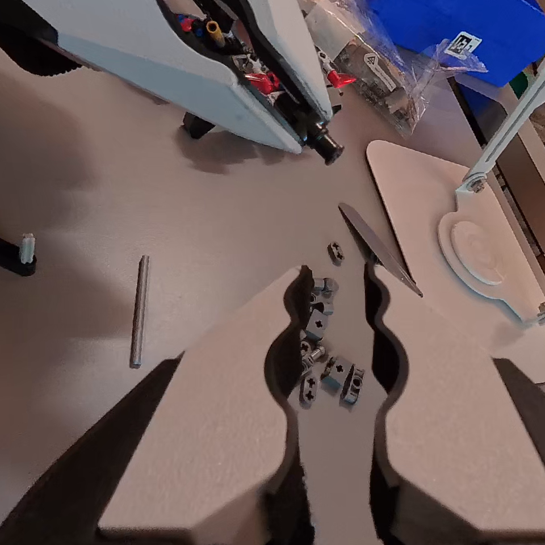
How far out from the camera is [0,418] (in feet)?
0.576

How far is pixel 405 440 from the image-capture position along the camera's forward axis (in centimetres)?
7.2

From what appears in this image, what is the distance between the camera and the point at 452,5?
48.9 centimetres

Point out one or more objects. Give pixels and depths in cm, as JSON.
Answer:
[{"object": "grey axle", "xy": [141, 310], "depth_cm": 21.6}]

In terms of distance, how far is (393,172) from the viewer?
38.1cm

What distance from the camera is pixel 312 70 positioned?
13.2cm

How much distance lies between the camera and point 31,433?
0.579ft

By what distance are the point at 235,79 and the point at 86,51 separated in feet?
0.124

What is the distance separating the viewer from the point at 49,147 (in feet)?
0.818

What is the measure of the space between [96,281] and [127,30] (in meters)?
0.122

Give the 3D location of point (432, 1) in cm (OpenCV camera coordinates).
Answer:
(17.0, -27.7, 48.0)

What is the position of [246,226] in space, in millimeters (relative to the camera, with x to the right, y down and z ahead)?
(-13, -26, 279)

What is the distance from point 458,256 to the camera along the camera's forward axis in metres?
0.348
